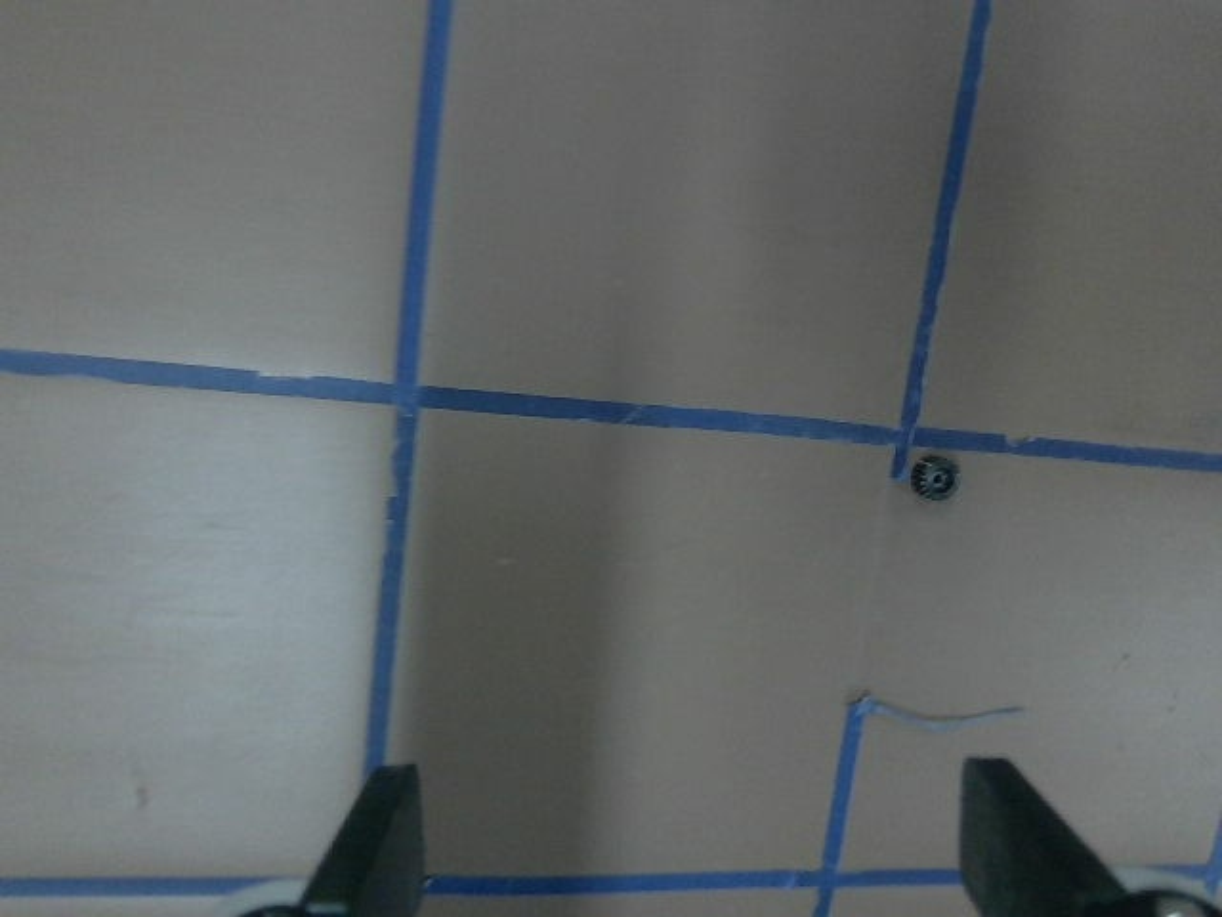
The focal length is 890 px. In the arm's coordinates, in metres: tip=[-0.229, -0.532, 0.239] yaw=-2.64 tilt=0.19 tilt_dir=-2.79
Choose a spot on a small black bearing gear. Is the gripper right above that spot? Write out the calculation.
Small black bearing gear: at (936, 476)
Spot straight below the gripper: (545, 509)
Gap right in the image ~ 0.195 m
Gap up in the image ~ 0.007 m
Image right, in the arm's axes = (cos(yaw), sin(yaw)) = (cos(-2.64), sin(-2.64)) = (-0.877, -0.481)
Image up, in the arm's axes = (-sin(yaw), cos(yaw)) = (0.481, -0.877)
Move = gap right * image right + gap up * image up = 0.195 * (-0.877, -0.481) + 0.007 * (0.481, -0.877) = (-0.168, -0.100) m
Target = tip + move = (-0.229, -0.532) + (-0.168, -0.100) = (-0.397, -0.632) m
Length of the move = sqrt((-0.168)**2 + (-0.100)**2) = 0.196 m
Lined up (within 0.02 m)? 0.196 >= 0.02, so no
